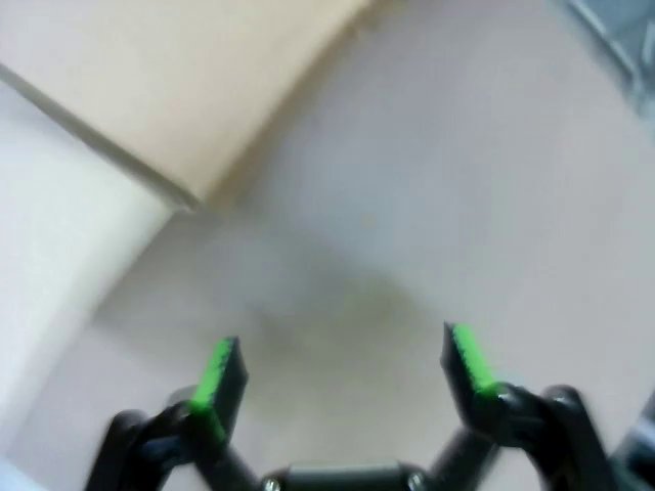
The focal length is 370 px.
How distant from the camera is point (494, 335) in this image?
23.9 centimetres

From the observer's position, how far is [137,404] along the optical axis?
0.701 ft

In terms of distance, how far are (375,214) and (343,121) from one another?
0.06 meters

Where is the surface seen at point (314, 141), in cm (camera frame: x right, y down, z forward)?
(-0.8, -6.6, 21.1)

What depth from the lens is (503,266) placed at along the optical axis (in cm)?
23.4

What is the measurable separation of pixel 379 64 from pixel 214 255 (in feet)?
0.51

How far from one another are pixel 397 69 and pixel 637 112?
9.72 inches

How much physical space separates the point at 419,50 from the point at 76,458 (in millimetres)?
391

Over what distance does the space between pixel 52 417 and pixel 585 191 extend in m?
0.45

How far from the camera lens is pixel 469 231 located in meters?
0.23

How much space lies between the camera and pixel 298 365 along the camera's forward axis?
22.4 cm

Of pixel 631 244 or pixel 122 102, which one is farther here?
pixel 631 244

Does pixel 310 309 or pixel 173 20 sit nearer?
pixel 173 20

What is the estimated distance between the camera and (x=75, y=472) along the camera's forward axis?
0.703 feet

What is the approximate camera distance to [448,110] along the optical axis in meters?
0.22

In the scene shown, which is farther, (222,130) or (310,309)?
(310,309)

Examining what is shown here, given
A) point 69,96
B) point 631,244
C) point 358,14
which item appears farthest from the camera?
point 631,244

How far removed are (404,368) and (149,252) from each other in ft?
0.58

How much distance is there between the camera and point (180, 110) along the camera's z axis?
0.316ft

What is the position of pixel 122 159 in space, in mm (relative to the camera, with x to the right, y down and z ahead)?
(-61, -28, 97)

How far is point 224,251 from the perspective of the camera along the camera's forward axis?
21.1cm

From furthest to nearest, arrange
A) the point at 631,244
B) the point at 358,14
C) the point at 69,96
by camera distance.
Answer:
the point at 631,244 > the point at 358,14 > the point at 69,96

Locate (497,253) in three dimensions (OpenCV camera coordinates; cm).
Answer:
(11.4, -0.1, 23.3)
